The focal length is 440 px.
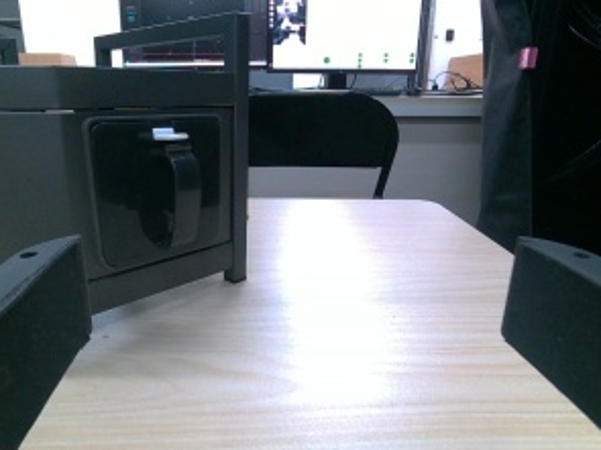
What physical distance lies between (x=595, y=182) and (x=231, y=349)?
1383 millimetres

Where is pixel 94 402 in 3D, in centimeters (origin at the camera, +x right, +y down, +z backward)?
(-6.2, 5.3, -12.7)

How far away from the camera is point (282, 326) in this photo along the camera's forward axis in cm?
17.7

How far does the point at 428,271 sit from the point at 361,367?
10.4cm

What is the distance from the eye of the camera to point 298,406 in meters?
0.133

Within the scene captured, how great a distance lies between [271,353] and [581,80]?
140.2 centimetres

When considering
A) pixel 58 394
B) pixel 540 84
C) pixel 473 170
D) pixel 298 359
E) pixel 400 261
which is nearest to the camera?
pixel 58 394

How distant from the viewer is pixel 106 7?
370.0 cm

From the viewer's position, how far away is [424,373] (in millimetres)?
154

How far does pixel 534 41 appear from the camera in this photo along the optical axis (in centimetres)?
124.3

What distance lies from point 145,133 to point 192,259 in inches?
2.33

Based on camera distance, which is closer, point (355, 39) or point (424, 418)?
point (424, 418)

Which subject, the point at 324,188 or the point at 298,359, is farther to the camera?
the point at 324,188

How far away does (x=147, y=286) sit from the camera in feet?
0.567

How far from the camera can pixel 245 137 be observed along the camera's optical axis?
20.0cm

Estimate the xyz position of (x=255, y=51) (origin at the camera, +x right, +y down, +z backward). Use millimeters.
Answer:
(-187, -714, -1813)

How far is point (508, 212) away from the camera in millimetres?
1237

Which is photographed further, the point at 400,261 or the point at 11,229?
the point at 400,261

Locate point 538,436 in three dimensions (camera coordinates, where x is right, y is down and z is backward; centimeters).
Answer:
(6.5, 5.8, -12.8)

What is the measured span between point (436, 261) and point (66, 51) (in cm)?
459.3

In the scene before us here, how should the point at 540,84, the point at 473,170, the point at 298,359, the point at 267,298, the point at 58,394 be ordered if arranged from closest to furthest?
the point at 58,394 → the point at 298,359 → the point at 267,298 → the point at 540,84 → the point at 473,170

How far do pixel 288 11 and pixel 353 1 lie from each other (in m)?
0.256

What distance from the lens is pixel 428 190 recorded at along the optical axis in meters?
1.716
